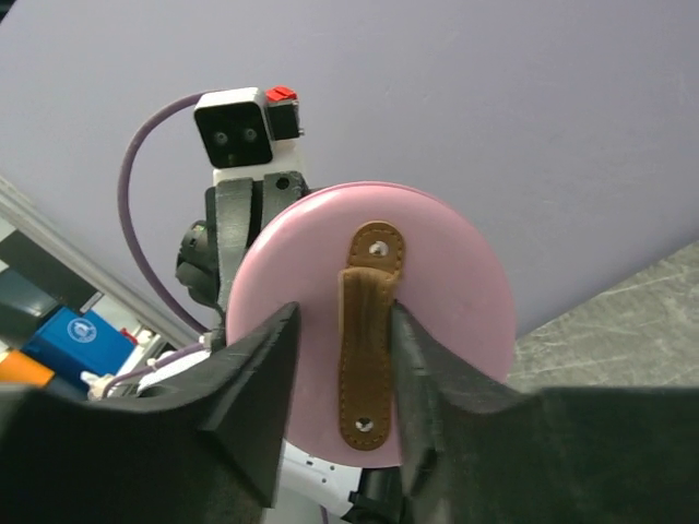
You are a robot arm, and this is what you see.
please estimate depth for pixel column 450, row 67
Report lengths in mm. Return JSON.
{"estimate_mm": 570}

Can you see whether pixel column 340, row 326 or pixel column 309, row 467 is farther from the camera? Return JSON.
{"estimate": "pixel column 309, row 467"}

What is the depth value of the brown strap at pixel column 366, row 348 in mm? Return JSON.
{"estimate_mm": 141}

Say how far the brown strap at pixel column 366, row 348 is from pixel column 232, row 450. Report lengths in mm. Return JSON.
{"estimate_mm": 72}

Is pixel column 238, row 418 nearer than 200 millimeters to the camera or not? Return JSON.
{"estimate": true}

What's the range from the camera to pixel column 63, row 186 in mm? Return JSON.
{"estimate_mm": 687}

